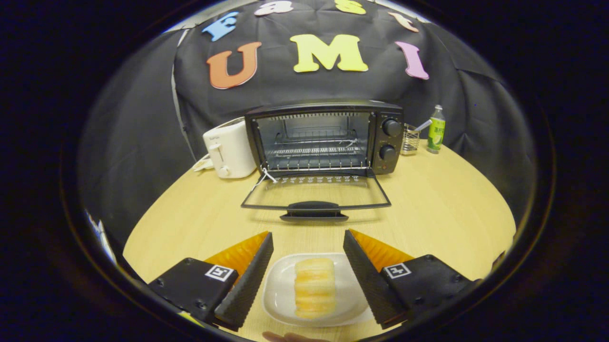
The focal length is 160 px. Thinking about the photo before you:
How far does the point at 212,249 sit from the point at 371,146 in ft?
1.246

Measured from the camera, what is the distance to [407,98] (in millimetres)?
552

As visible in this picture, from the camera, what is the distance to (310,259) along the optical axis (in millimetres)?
184

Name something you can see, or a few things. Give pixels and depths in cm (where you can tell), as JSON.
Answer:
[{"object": "white plate", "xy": [280, 294]}, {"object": "wooden desk", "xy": [437, 213], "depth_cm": 21.8}, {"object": "pale yellow bread roll", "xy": [314, 287]}]

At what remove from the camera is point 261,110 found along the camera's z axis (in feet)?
0.913

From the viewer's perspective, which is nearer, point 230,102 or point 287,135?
point 287,135

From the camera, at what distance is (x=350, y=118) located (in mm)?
444

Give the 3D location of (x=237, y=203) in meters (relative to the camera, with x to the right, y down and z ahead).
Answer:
(-0.157, 0.068, 0.320)

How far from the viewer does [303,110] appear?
0.265 m

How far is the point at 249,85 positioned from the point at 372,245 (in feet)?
2.572

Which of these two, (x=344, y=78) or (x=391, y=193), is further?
(x=344, y=78)

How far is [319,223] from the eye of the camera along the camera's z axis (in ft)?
0.835

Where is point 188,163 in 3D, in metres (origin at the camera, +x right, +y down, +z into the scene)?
(-0.715, -0.097, 0.731)

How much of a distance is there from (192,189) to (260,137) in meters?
0.307

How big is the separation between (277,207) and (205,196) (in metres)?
0.258

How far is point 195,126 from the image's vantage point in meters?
0.651

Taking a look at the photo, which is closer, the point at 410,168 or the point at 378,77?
the point at 410,168

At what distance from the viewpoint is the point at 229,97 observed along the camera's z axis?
1.921 ft
